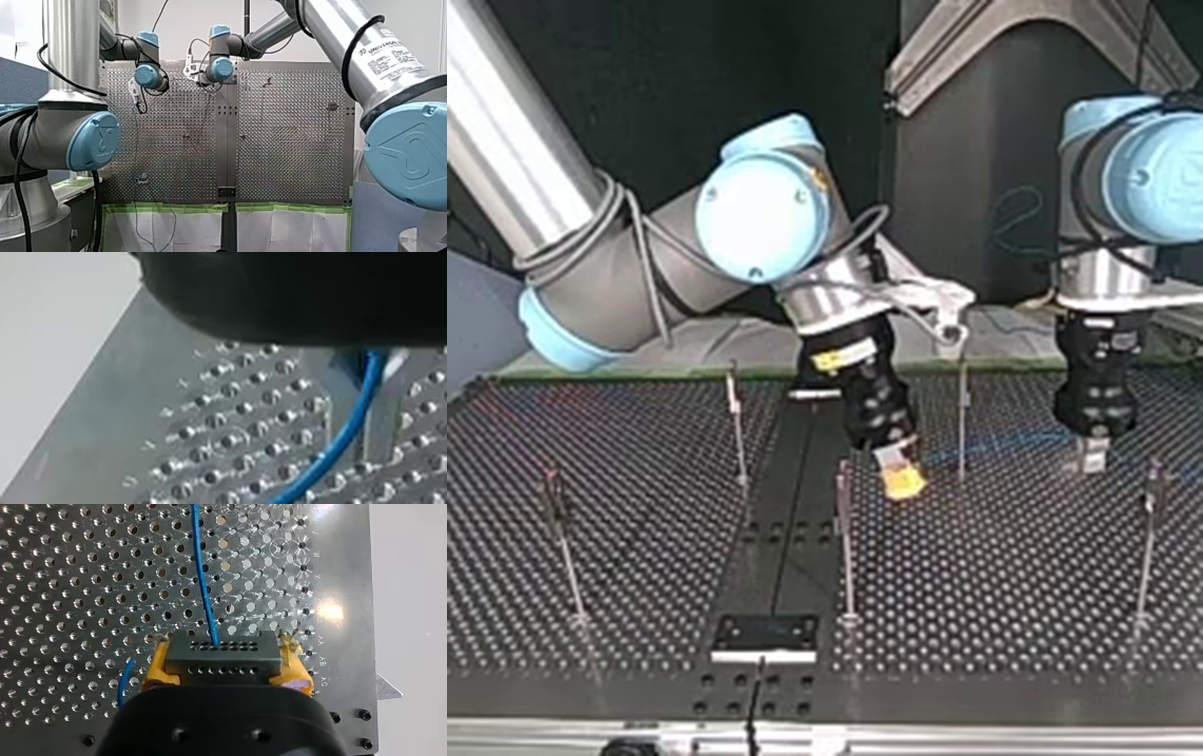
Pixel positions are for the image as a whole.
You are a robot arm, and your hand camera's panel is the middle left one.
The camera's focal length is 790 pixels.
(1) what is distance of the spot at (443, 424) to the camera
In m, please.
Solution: ~0.338 meters
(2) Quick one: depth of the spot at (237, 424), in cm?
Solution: ~35.0 centimeters
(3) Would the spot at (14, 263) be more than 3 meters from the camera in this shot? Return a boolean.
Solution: False
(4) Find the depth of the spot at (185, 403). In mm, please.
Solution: ~363 millimeters
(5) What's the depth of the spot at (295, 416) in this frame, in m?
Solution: ~0.351 meters
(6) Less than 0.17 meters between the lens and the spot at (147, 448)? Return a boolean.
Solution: False
